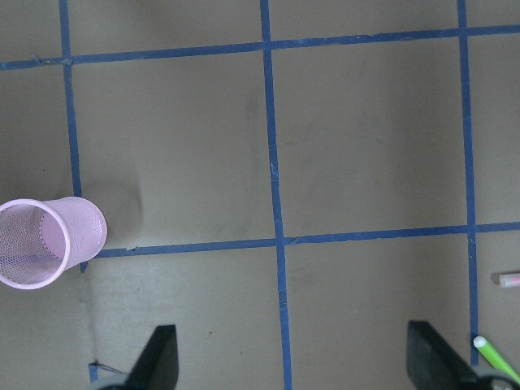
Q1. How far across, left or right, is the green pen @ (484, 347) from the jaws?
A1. 262 millimetres to the right

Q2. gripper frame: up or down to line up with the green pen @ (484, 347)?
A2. Down

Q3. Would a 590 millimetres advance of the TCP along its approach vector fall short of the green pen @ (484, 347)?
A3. No

